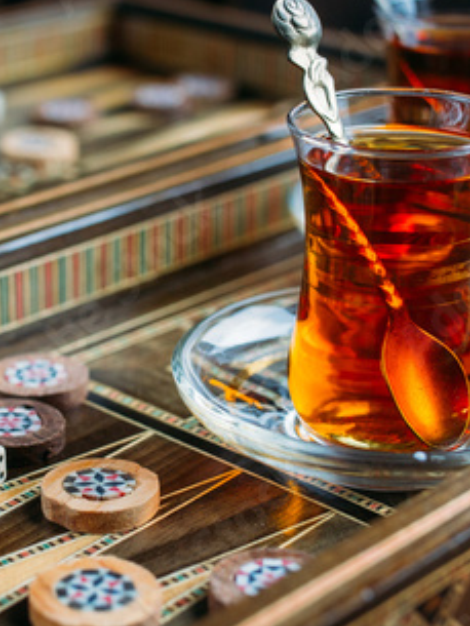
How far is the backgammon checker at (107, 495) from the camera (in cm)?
56.9
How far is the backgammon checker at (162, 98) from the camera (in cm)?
91.3
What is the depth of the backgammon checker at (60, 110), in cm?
89.0
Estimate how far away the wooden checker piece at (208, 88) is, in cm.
94.3
